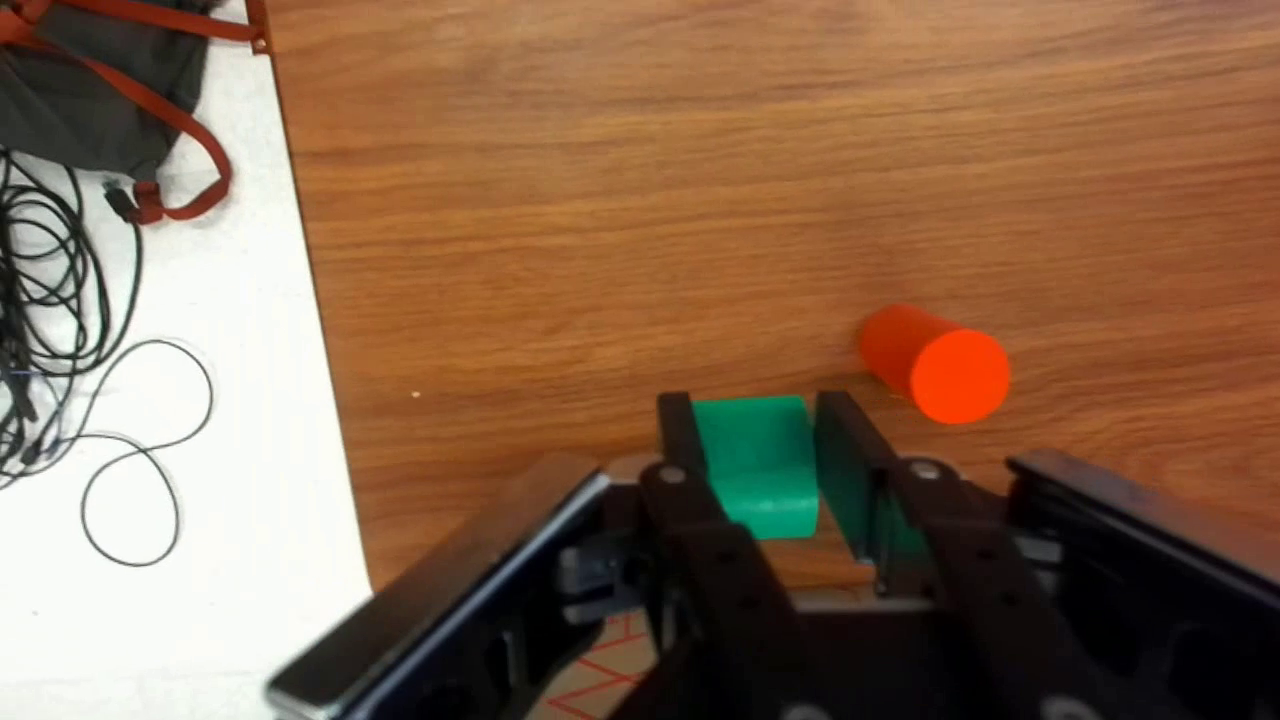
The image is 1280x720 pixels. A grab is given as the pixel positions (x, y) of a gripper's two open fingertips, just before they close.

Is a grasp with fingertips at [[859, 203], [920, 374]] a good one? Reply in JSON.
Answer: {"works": false, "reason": "finger_hits_object"}

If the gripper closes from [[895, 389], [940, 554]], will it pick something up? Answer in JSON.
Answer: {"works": false, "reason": "finger_hits_object"}

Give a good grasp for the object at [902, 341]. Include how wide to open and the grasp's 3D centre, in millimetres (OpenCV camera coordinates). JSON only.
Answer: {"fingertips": [[884, 421], [970, 291]], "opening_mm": 51, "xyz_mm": [96, -1, 245]}

